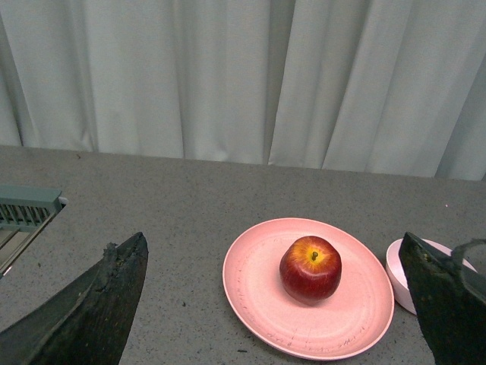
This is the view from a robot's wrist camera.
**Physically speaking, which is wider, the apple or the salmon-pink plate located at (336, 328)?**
the salmon-pink plate

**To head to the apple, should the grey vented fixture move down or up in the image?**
down

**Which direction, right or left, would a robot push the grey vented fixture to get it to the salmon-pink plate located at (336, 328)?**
right

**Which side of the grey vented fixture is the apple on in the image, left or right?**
right

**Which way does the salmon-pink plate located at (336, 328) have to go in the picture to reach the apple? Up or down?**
up

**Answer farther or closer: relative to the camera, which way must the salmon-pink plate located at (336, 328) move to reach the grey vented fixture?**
farther

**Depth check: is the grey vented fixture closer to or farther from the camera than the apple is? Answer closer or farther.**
farther

